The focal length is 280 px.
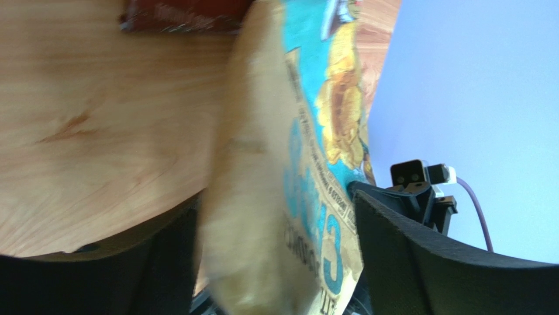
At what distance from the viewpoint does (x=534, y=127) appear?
19.41 inches

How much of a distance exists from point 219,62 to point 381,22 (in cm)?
33.9

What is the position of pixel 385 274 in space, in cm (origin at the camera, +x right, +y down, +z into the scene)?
(3.7, 4.2, 10.3)

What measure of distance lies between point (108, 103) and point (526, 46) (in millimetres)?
608

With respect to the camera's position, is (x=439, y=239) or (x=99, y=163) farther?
(x=99, y=163)

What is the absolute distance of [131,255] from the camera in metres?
0.071

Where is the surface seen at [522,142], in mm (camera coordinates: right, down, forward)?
(434, -33, 510)

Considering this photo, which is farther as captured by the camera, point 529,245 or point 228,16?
point 529,245

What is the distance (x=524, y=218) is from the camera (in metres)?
0.542

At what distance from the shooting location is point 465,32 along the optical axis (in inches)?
19.56

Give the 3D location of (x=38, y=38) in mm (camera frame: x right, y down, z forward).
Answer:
(-101, -50, 116)

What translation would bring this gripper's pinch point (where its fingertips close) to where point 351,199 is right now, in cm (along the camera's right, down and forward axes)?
(5.5, 1.2, 7.7)

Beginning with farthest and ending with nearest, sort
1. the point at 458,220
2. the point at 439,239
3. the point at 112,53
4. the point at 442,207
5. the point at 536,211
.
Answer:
the point at 458,220 → the point at 536,211 → the point at 442,207 → the point at 112,53 → the point at 439,239

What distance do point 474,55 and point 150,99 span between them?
560mm

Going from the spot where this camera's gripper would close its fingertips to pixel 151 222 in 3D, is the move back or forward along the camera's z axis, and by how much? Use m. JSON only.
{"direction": "back", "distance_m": 0.050}

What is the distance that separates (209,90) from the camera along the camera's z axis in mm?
202

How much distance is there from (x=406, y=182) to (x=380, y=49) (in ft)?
0.834

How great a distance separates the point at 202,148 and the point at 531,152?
0.587m

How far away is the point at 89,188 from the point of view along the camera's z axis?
156 millimetres

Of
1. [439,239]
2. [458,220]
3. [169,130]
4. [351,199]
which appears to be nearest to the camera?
[439,239]

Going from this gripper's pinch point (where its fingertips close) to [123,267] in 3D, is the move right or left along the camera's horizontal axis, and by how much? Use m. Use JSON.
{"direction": "left", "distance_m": 0.038}

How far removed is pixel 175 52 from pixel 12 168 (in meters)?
0.098

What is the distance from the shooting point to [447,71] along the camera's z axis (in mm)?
532

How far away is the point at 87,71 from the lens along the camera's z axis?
0.442ft

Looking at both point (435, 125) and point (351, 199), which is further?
point (435, 125)

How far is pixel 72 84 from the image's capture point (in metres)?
0.131

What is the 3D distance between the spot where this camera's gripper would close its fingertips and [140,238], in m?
0.078
